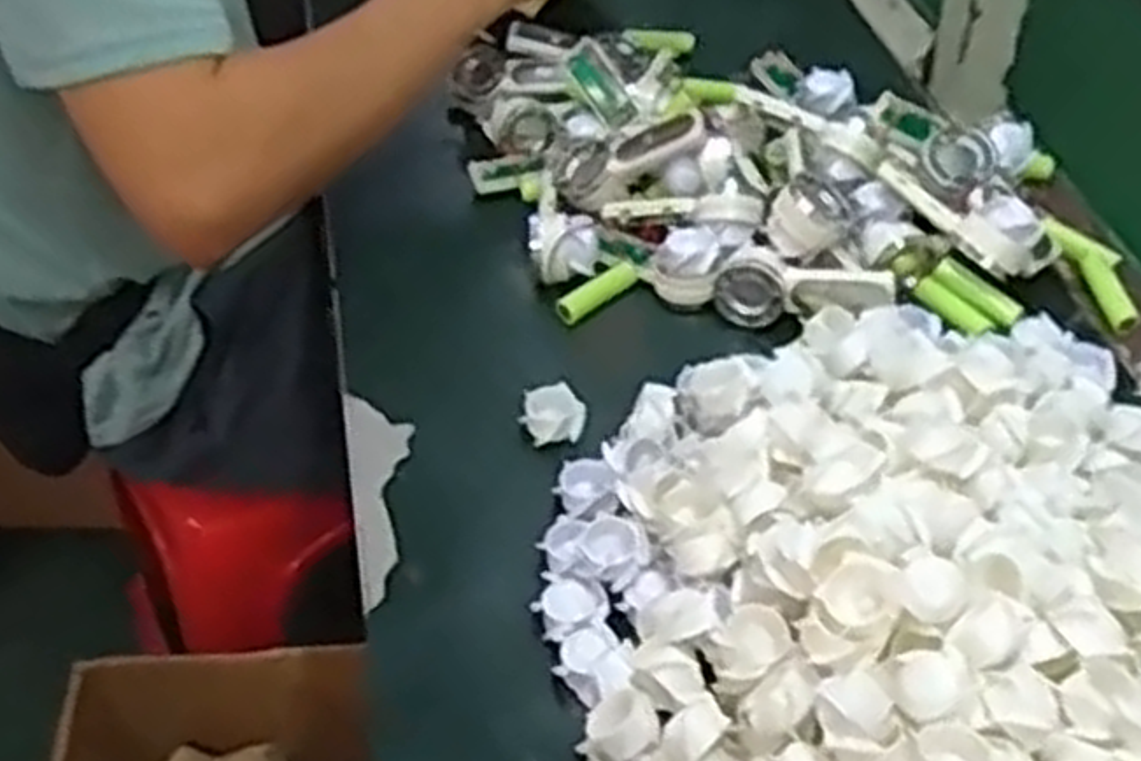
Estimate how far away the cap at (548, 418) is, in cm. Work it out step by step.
Endpoints: (518, 415), (587, 415)
Actual span ≈ 3.5 cm
Span in pixels = 587 - 518 = 69 px
Focal length ≈ 1310 px
Depth = focal length * actual span / span in pixels = 1310 * 3.5 / 69 = 66.4 cm
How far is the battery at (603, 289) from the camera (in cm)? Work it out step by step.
Endpoints: (559, 316), (638, 265)
Actual span ≈ 5.3 cm
Span in pixels = sqrt((638 - 559)^2 + (316 - 265)^2) = 94 px
Depth = focal length * actual span / span in pixels = 1310 * 5.3 / 94 = 73.9 cm
